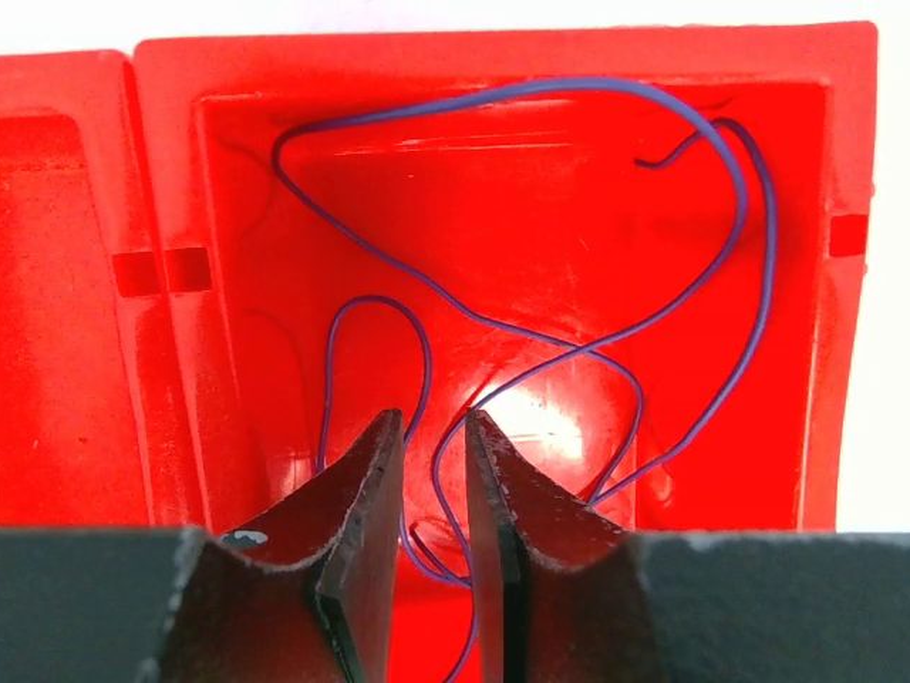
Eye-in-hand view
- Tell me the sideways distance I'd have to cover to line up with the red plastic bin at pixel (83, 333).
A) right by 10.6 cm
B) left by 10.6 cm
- B
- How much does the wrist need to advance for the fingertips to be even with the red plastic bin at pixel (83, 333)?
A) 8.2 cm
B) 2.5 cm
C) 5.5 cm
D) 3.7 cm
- D
